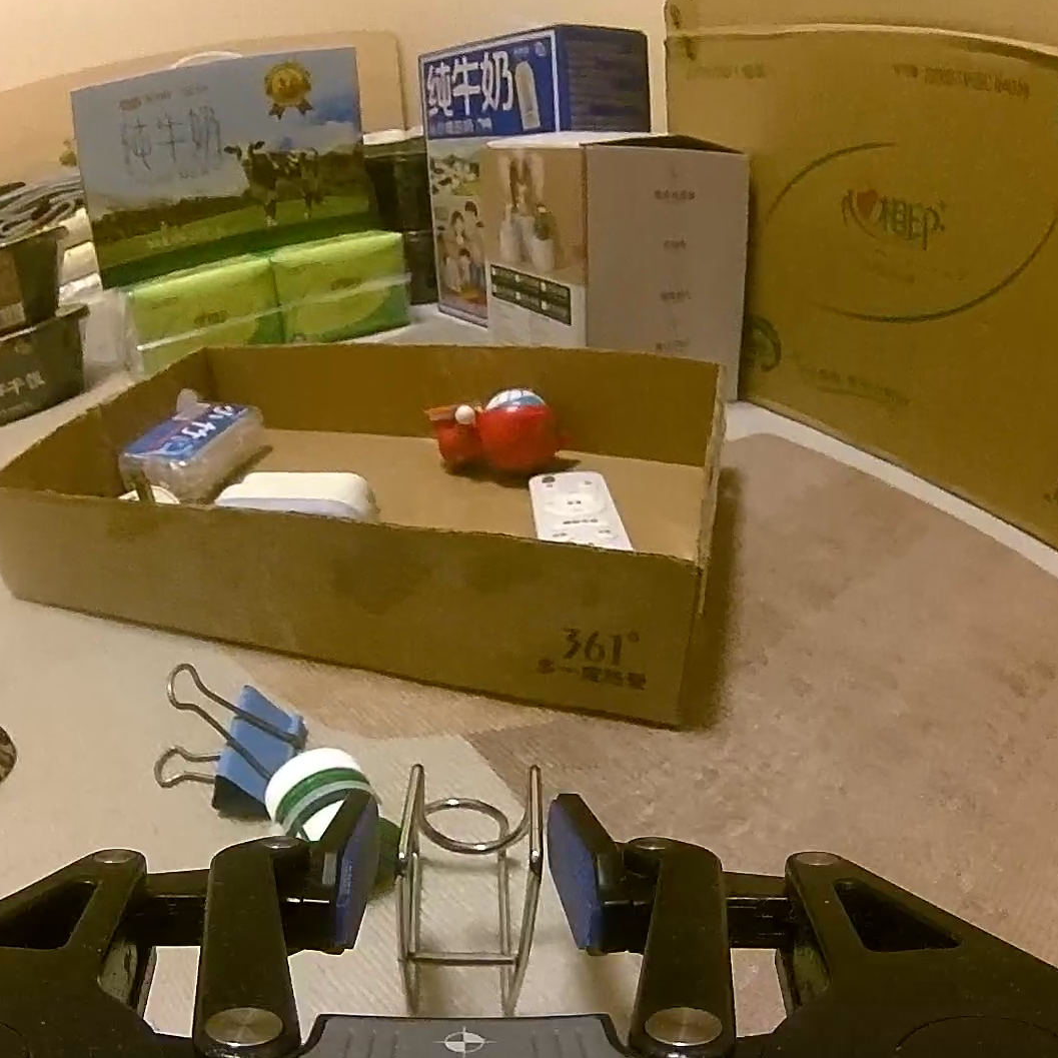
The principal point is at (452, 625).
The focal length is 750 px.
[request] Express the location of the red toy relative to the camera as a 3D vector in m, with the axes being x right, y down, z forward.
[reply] [0.025, -0.102, 0.375]
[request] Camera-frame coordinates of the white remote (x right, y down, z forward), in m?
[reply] [0.051, -0.056, 0.340]
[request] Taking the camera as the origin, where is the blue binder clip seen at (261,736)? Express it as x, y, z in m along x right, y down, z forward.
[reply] [-0.067, 0.034, 0.240]
